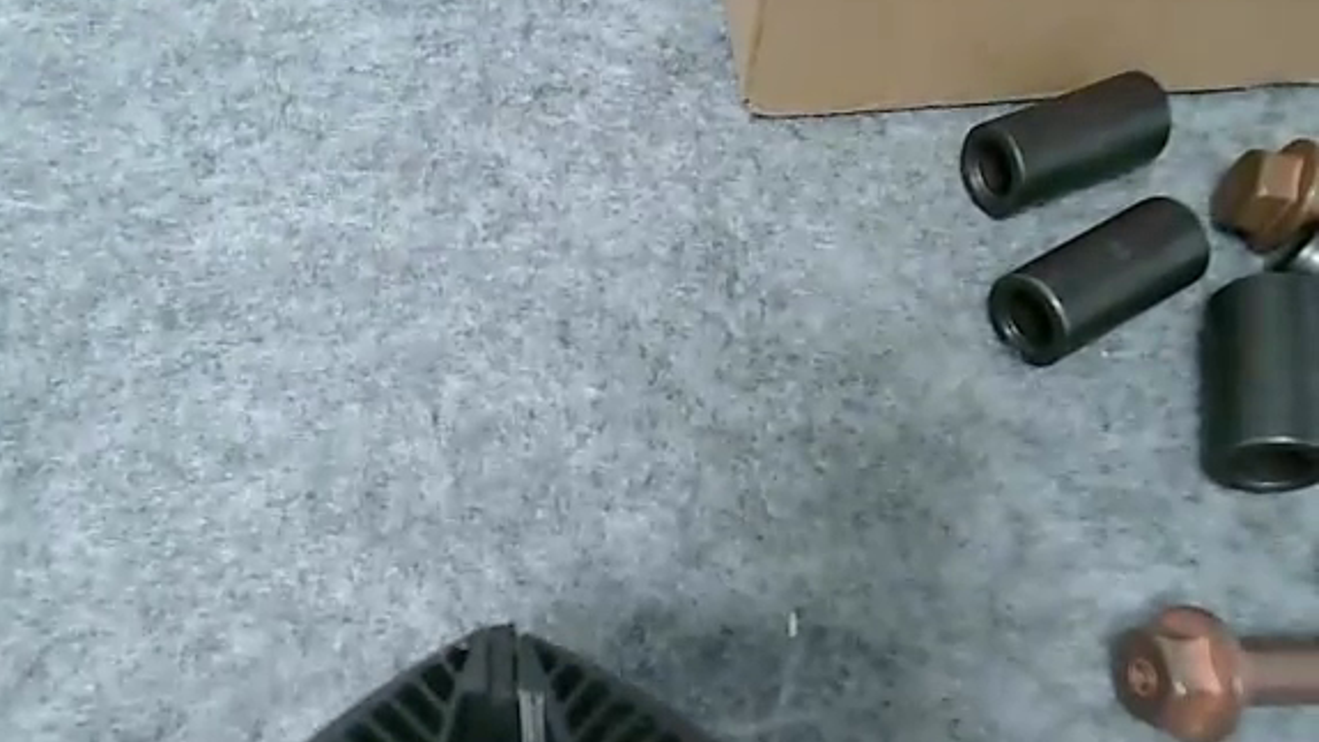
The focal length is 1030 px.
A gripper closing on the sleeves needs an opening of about 17 mm.
